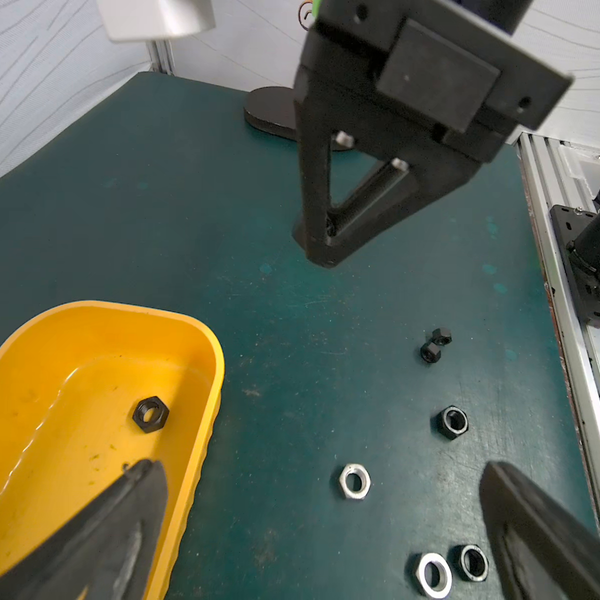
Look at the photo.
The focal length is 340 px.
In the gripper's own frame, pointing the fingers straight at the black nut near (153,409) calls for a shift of 5.7 inches left and 5.0 inches down.
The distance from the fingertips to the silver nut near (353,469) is 7.7 inches.
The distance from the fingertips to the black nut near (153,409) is 9.7 inches.
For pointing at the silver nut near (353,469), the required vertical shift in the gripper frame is down.
